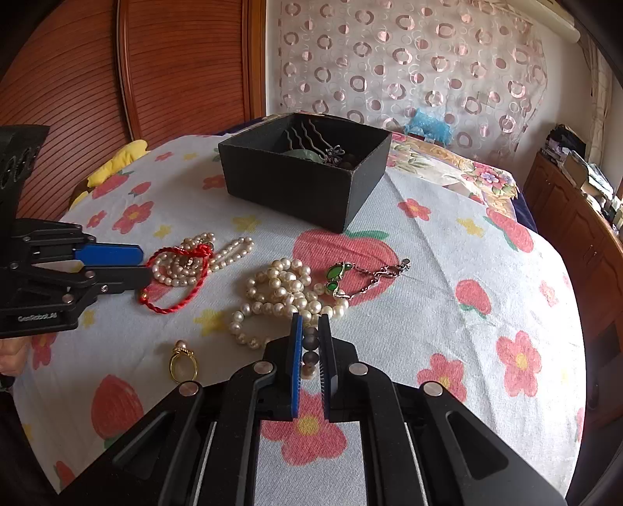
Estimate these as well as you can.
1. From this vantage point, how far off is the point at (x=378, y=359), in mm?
About 124 mm from the camera.
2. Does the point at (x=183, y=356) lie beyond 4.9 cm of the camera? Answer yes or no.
yes
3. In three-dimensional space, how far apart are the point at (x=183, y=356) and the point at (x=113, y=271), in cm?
Best guess: 7.2 cm.
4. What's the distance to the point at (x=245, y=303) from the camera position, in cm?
It's about 14.3 cm away.
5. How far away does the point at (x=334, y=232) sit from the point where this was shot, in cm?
Approximately 19.3 cm.
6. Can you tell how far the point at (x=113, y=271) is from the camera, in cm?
Approximately 11.6 cm.
